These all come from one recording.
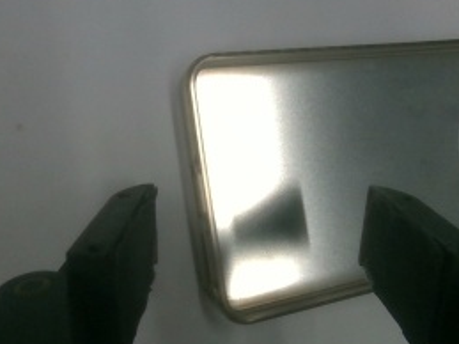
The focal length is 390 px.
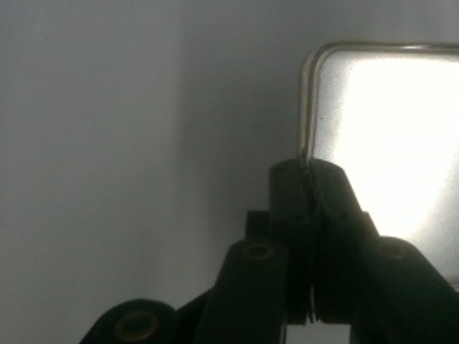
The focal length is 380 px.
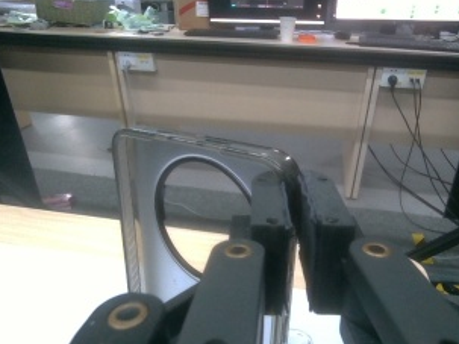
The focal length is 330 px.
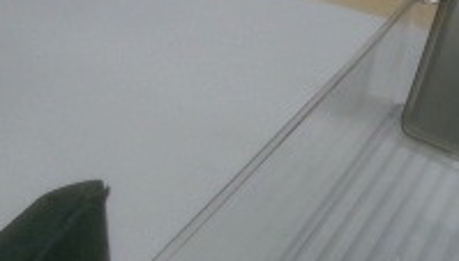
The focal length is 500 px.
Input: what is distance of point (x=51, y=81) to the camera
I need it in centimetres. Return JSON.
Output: {"result_cm": 37.0}
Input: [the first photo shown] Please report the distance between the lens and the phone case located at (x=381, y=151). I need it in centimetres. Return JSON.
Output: {"result_cm": 13.8}
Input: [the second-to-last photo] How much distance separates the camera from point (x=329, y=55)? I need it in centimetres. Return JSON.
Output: {"result_cm": 98.3}
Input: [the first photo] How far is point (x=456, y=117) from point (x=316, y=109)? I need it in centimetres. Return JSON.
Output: {"result_cm": 5.9}
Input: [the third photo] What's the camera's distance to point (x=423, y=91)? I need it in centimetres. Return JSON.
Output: {"result_cm": 133.0}
